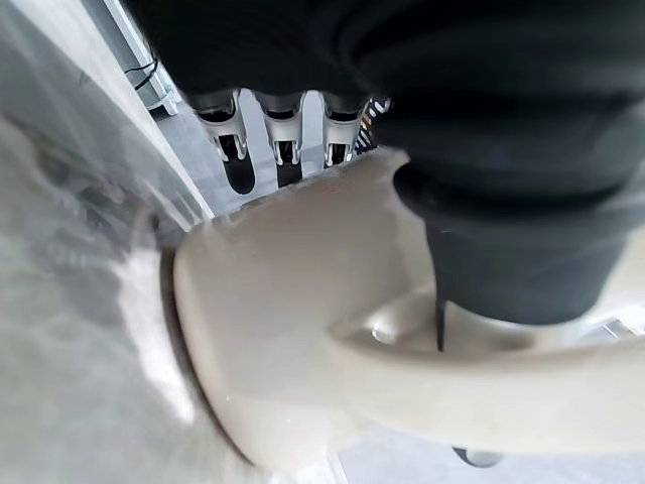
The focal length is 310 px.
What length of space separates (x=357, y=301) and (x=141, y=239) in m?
0.06

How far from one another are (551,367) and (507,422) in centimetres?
2.2

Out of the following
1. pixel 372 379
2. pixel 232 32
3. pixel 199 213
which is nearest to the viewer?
pixel 232 32

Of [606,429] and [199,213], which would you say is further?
[199,213]

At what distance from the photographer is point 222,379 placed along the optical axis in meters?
0.09

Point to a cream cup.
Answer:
[272,343]

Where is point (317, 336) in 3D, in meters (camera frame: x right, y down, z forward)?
(-0.003, 0.021, 0.087)

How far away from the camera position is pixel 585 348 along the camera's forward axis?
6.9cm

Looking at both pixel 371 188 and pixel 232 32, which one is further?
pixel 371 188

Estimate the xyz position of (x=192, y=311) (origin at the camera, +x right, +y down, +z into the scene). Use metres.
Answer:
(-0.039, 0.015, 0.091)

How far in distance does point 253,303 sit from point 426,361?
0.05 metres

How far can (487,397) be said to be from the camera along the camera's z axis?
0.252 feet

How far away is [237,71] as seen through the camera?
0.07m

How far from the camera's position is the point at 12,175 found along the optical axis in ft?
0.16

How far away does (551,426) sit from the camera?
0.258 feet

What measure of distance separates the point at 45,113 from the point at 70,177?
15mm

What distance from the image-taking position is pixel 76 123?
0.08 metres

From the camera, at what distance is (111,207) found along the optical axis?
79 mm
